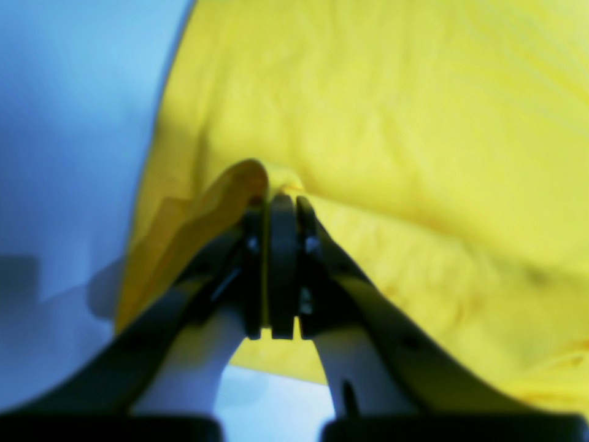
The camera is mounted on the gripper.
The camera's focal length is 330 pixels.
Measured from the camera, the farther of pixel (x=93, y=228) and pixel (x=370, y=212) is pixel (x=370, y=212).
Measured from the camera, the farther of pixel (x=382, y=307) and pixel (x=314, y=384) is pixel (x=314, y=384).
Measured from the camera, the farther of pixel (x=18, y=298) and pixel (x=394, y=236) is pixel (x=394, y=236).
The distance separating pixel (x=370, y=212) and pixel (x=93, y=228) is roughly 14 centimeters.
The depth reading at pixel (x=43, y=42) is 14 centimeters.
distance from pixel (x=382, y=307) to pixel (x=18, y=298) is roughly 14 centimeters
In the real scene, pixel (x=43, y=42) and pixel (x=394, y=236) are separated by 20 centimeters, point to point.
